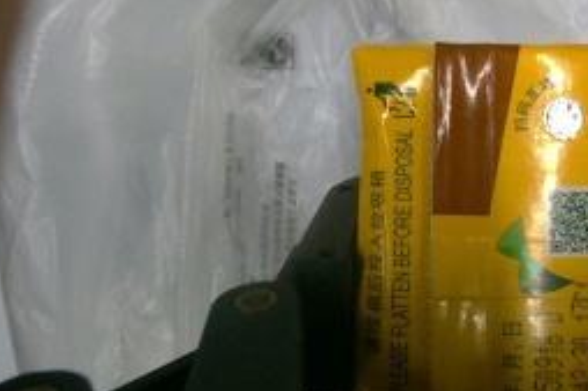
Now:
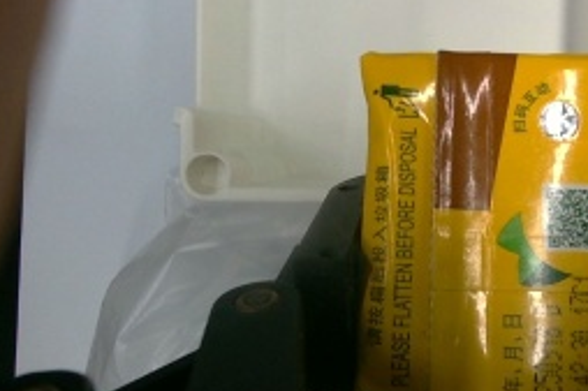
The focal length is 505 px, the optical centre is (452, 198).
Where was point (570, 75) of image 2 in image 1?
moved
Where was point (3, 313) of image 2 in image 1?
out of view
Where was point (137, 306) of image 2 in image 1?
out of view
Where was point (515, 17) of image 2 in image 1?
out of view
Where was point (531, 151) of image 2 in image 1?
moved
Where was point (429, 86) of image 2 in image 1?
moved
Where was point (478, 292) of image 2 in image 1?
moved
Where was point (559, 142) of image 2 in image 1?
moved
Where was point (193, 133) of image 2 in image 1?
out of view
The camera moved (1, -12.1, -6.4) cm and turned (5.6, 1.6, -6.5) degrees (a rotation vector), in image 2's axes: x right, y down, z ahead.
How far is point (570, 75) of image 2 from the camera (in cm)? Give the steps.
Same point in image 1: it moved, so can't triangulate
Depth by eye ~ 8.3 cm
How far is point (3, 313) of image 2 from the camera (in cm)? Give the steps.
Same point in image 1: out of view, so can't triangulate
Depth by eye ~ 26.1 cm
